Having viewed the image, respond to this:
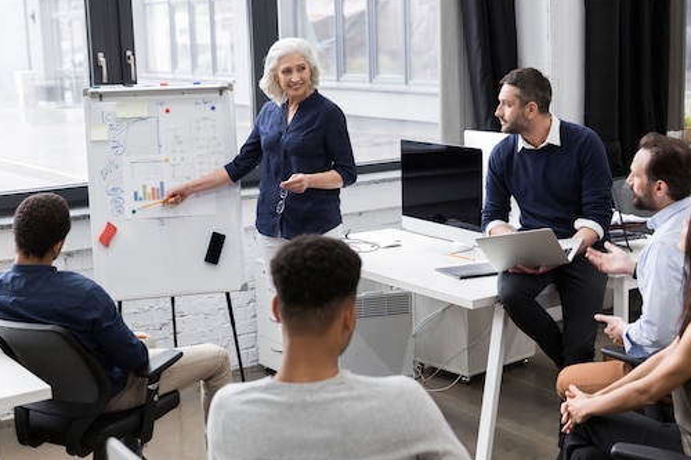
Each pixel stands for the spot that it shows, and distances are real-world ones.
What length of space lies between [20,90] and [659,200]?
275 centimetres

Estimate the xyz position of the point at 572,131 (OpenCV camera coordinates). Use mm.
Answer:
(839, -362, 3735)

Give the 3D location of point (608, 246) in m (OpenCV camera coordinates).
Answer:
(0.90, 0.06, 3.44)

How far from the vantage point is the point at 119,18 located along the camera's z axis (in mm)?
4454

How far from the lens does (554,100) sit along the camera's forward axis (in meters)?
5.38

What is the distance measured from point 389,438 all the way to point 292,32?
3658 millimetres

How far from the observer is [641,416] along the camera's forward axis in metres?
2.52

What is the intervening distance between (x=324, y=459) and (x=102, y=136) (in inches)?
100

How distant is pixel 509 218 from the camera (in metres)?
4.08

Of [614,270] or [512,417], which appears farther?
[512,417]

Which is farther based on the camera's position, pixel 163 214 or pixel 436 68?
pixel 436 68

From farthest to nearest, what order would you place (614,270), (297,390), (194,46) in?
1. (194,46)
2. (614,270)
3. (297,390)

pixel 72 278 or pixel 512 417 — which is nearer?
pixel 72 278

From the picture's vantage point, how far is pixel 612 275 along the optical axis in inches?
145

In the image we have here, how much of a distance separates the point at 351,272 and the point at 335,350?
138 millimetres

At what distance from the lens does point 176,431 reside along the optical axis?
4039 mm

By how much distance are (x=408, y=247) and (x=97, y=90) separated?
1.39 m

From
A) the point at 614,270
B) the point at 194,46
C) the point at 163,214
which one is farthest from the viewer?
the point at 194,46

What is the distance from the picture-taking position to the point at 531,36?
5288 millimetres

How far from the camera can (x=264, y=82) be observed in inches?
159

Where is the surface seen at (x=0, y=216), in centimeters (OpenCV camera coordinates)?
(-143, -6, 424)

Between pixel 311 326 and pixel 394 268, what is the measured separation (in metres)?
2.07

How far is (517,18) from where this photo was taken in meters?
5.30
